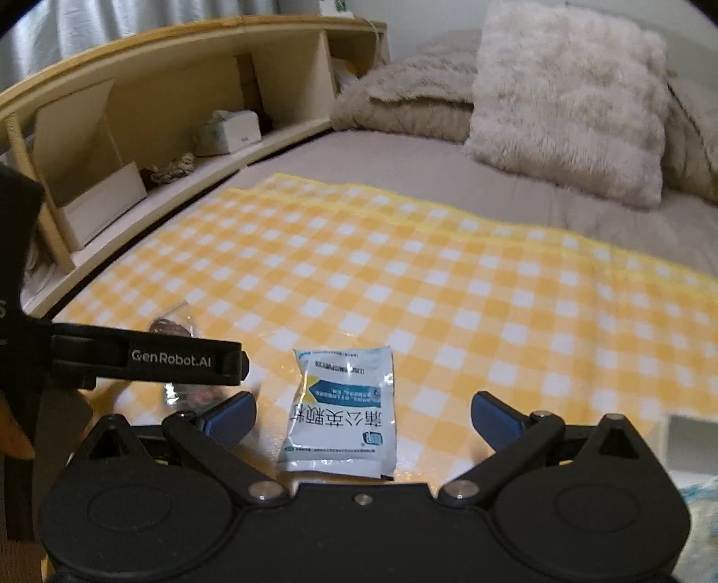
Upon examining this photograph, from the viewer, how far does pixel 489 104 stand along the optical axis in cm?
45.9

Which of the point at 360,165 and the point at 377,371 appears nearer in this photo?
the point at 377,371

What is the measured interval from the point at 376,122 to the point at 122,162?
53.7 centimetres

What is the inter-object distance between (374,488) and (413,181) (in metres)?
0.464

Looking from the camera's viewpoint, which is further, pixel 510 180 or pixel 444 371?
pixel 510 180

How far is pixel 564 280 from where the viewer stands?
26.2 centimetres

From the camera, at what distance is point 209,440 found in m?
0.070

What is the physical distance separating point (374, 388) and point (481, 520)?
0.164 metres

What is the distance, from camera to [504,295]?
0.263 metres

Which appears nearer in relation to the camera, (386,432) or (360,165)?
(386,432)

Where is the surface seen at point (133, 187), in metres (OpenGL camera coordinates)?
(-0.414, 0.219, -0.457)

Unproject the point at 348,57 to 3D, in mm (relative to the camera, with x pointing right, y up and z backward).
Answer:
(-59, 810, -843)

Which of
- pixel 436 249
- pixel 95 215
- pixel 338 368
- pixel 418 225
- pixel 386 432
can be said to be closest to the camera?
pixel 386 432

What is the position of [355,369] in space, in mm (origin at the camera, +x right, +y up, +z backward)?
(-8, -38, -214)

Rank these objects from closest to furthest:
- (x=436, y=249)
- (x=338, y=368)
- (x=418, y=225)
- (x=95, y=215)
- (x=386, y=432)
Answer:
(x=386, y=432) → (x=338, y=368) → (x=436, y=249) → (x=418, y=225) → (x=95, y=215)

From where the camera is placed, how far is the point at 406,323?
10.08 inches

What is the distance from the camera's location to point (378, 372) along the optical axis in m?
0.219

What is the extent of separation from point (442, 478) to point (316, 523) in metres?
0.138

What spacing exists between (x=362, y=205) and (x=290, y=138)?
1.207 ft

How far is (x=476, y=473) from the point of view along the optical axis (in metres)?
0.061

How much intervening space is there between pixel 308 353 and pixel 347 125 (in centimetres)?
66.8

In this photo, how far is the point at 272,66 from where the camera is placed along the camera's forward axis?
693 mm

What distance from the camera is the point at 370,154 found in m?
0.566
